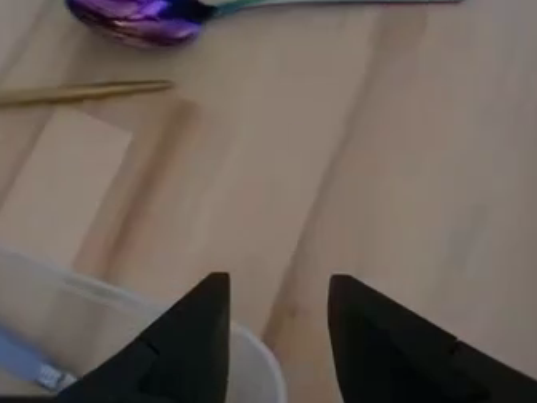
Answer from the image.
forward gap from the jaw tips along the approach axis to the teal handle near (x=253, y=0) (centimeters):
19.3
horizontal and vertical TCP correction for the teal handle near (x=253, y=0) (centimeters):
0.4 to the left, 6.7 up
